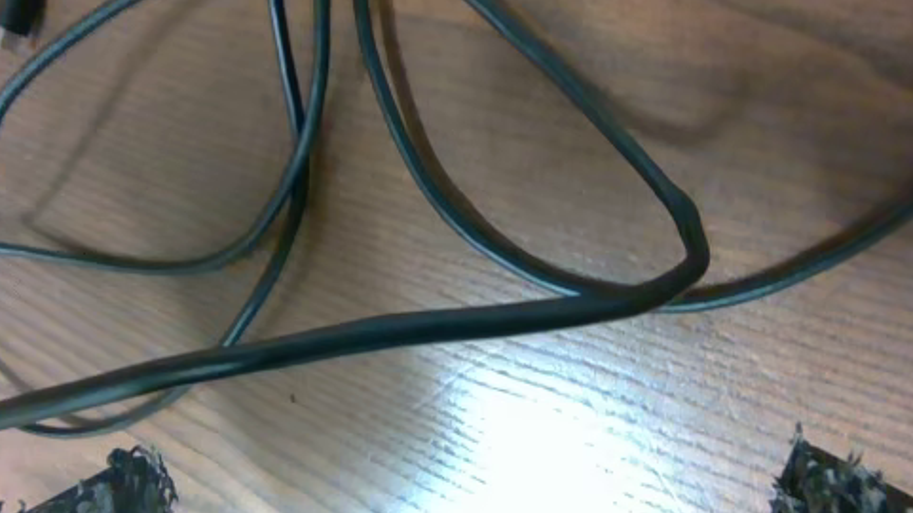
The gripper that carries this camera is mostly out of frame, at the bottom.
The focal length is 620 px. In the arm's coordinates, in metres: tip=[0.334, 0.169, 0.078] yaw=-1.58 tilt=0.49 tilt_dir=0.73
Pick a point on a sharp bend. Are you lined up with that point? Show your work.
Sharp bend: at (691, 251)
Where the gripper would land: (560, 387)
Error right in the image ≈ 0.034 m
Error up in the image ≈ 0.039 m
Image right, in the arm's axes = (cos(yaw), sin(yaw)) = (cos(-1.58), sin(-1.58)) = (-0.009, -1.000)
Image up, in the arm's axes = (-sin(yaw), cos(yaw)) = (1.000, -0.009)
Move = error right × image right + error up × image up = 0.034 × (-0.009, -1.000) + 0.039 × (1.000, -0.009) = (0.039, -0.034) m
New position = tip + move = (0.334, 0.169) + (0.039, -0.034) = (0.373, 0.135) m
Length of the move = √(0.039² + (-0.034)²) = 0.052 m
Lined up (within 0.02 m)? 0.052 ≥ 0.02, so no
